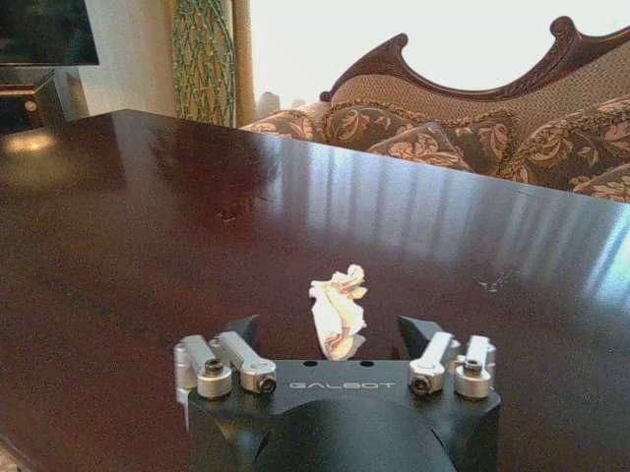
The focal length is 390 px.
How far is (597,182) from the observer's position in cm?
110.7

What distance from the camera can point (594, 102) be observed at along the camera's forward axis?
1.29 metres

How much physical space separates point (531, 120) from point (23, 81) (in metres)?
2.25

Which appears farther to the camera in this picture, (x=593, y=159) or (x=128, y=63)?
(x=128, y=63)

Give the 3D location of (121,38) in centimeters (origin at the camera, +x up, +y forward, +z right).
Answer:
(122.1, 233.9, -116.3)

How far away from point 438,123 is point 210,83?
1152 mm

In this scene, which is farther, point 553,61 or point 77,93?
point 77,93

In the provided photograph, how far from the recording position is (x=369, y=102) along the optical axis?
1.52 m

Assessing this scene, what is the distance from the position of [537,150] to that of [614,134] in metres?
0.20

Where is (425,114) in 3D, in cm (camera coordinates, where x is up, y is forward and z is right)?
(47.6, 148.1, 44.0)

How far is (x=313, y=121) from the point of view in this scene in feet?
5.08

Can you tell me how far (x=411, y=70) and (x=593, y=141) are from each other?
2.412 ft

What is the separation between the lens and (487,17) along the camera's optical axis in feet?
4.85

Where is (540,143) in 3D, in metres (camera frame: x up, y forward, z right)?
(0.307, 1.238, 0.741)

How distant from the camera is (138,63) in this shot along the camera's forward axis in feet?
8.15

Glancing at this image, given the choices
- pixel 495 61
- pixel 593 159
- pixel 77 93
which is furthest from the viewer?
pixel 77 93

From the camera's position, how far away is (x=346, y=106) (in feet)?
5.04

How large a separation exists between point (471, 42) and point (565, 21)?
0.31 meters

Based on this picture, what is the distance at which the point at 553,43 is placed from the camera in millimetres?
1358

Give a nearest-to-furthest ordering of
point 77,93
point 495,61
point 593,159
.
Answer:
1. point 593,159
2. point 495,61
3. point 77,93

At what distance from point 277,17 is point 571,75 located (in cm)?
173.0

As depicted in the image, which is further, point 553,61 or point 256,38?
point 256,38

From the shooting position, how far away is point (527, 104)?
139.0 cm
